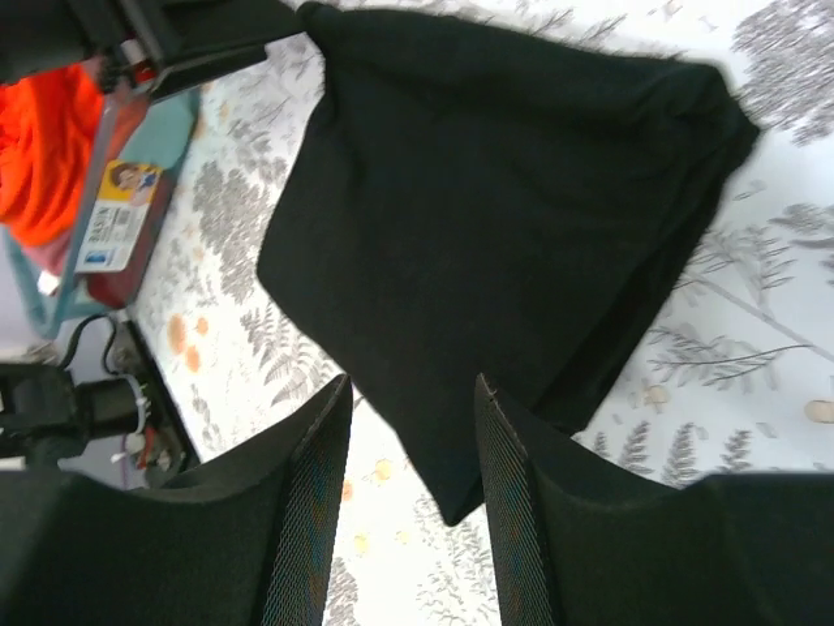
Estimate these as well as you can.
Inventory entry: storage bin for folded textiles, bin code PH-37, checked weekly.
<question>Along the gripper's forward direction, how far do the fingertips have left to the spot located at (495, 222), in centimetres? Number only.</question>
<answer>12</answer>
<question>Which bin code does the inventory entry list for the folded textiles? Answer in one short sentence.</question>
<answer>The bin code listed is PH-37.</answer>
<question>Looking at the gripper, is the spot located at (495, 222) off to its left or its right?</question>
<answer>right</answer>
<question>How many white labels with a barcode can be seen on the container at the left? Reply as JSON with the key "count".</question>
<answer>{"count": 1}</answer>
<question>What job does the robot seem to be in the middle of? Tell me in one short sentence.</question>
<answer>It seems to be handling or folding a piece of dark cloth.</answer>
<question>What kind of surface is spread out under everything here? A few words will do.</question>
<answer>A white surface with a leafy print</answer>
